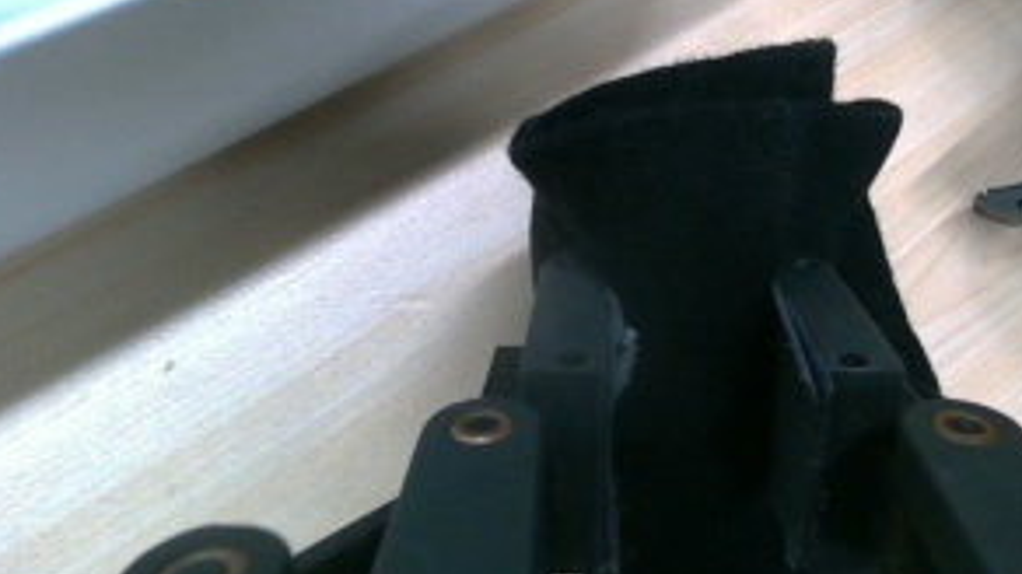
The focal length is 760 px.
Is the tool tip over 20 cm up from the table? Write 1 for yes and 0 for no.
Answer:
0.
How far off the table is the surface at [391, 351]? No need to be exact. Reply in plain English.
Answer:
Relative to the table, the height of the surface at [391, 351] is 0 cm.
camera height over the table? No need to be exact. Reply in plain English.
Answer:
The camera is 17 cm above the table.
